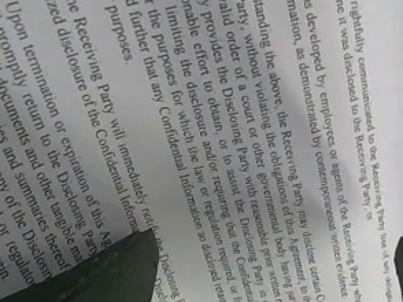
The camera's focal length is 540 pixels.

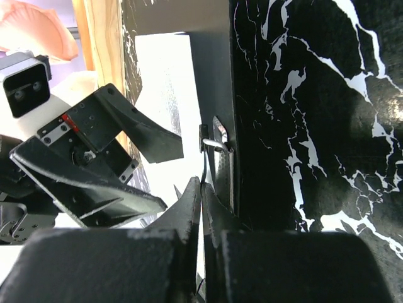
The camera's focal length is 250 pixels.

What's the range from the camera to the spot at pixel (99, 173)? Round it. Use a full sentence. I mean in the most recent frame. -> The camera is separated from the spot at pixel (99, 173) by 24 centimeters.
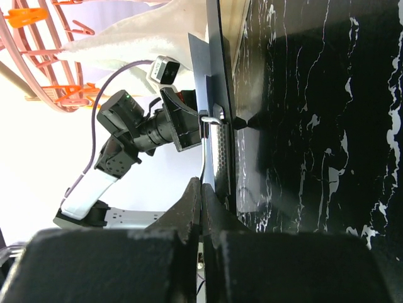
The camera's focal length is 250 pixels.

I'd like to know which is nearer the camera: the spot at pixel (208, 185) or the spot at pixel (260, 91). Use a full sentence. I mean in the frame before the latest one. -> Between the spot at pixel (208, 185) and the spot at pixel (260, 91), the one more in the foreground is the spot at pixel (208, 185).
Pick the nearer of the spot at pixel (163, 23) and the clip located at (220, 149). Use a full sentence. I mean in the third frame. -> Of the clip located at (220, 149) and the spot at pixel (163, 23), the one nearer the lens is the clip located at (220, 149).
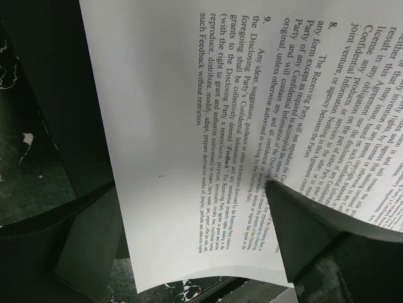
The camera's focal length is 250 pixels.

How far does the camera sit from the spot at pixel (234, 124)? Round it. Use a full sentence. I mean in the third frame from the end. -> The spot at pixel (234, 124) is at a depth of 18 centimeters.
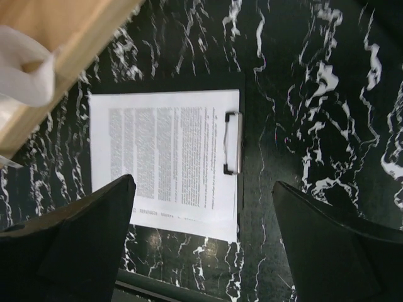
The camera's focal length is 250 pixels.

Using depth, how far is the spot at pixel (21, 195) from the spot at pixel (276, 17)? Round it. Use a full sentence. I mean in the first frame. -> The distance from the spot at pixel (21, 195) to the spot at pixel (276, 17) is 8 centimeters.
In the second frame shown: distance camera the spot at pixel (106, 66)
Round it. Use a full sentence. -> Looking through the camera, the spot at pixel (106, 66) is about 46 centimeters away.
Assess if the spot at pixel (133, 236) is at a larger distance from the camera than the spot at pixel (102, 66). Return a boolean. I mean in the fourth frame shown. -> True
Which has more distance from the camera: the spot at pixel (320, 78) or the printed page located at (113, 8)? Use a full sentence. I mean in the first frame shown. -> Of the printed page located at (113, 8) and the spot at pixel (320, 78), the one with the larger depth is the spot at pixel (320, 78).
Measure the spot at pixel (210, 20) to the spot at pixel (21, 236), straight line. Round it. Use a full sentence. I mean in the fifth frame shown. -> The segment joining the spot at pixel (210, 20) and the spot at pixel (21, 236) has a length of 39 centimeters.
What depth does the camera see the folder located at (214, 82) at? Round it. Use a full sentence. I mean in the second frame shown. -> In camera coordinates, the folder located at (214, 82) has a depth of 20 centimeters.
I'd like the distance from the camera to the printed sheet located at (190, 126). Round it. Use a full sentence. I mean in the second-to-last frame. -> The printed sheet located at (190, 126) appears at a camera distance of 12 centimeters.
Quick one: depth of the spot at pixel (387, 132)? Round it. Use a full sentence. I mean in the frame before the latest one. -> The camera is separated from the spot at pixel (387, 132) by 12 centimeters.
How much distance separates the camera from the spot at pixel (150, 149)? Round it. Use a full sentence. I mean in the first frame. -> The spot at pixel (150, 149) appears at a camera distance of 15 centimeters.
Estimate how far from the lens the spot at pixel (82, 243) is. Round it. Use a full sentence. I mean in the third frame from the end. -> The distance between the camera and the spot at pixel (82, 243) comes out to 3 centimeters.
